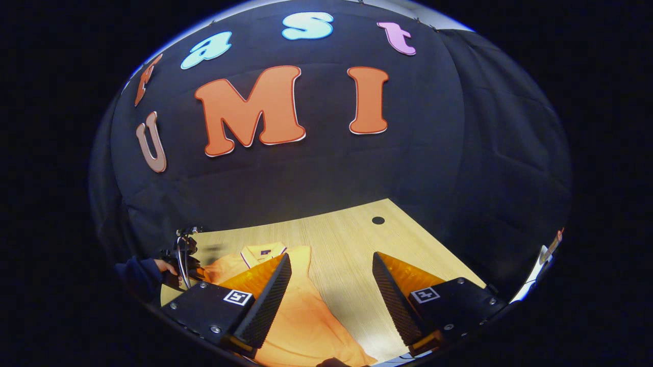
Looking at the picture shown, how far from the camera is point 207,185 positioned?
492 millimetres

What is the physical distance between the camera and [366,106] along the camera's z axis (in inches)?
18.73

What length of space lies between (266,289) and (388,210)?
2.227 feet

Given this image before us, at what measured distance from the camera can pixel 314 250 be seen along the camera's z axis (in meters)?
0.527

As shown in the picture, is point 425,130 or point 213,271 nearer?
point 213,271

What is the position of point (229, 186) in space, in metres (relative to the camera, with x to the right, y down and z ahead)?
(-0.358, -0.004, 0.524)

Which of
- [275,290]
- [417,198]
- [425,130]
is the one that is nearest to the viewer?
[275,290]

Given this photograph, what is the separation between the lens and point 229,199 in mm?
553

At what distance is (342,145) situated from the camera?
54.4cm

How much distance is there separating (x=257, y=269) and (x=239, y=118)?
0.478 m

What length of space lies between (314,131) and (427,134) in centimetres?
49.8

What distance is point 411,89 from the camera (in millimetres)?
460

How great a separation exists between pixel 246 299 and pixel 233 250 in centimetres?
60.0

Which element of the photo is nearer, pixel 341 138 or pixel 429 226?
pixel 341 138

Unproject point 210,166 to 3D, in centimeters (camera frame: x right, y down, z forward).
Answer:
(-40.4, -8.2, 45.9)

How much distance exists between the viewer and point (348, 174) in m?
0.620

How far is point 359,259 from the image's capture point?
0.472m

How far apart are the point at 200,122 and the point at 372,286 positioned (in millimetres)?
766

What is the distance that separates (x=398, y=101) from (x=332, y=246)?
2.114ft

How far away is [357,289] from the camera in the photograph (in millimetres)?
368

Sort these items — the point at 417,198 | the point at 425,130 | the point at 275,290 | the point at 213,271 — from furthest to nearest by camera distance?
the point at 417,198 → the point at 425,130 → the point at 213,271 → the point at 275,290

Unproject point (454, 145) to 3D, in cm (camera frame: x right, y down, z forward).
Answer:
(67.1, -25.2, 64.0)

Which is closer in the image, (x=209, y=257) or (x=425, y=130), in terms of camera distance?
(x=209, y=257)
